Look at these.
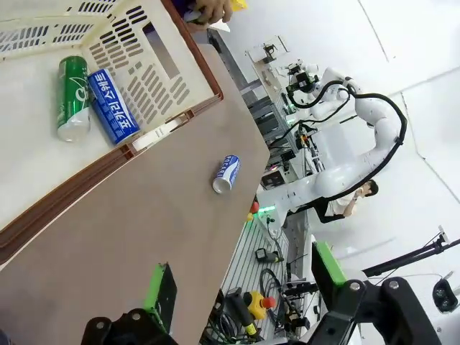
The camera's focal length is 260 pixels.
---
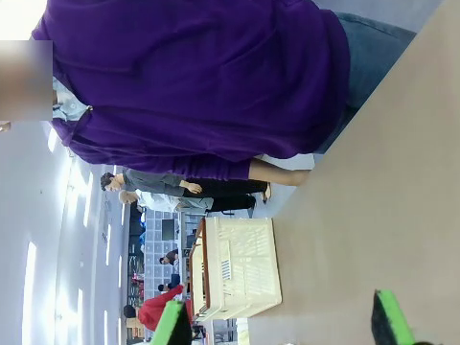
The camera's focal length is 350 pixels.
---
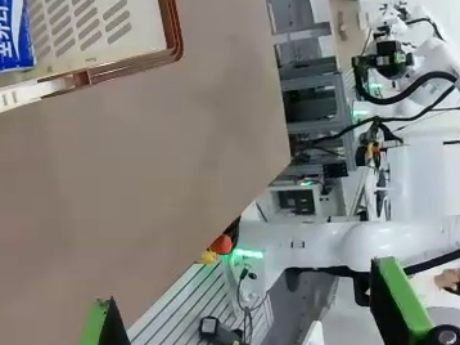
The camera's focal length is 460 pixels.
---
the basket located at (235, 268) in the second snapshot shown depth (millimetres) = 846
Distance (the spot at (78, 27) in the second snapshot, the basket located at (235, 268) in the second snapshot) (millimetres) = 643
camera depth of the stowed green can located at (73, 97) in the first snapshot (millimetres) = 311
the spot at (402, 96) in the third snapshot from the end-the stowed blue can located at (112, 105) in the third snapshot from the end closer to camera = stowed blue can located at (112, 105) in the third snapshot from the end
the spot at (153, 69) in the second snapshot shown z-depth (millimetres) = 589
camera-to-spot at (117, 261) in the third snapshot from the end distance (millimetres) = 352
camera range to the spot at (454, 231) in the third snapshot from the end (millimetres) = 1886
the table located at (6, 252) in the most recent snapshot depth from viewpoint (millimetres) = 442
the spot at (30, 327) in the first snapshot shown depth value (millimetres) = 198
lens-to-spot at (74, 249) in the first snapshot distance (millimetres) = 295
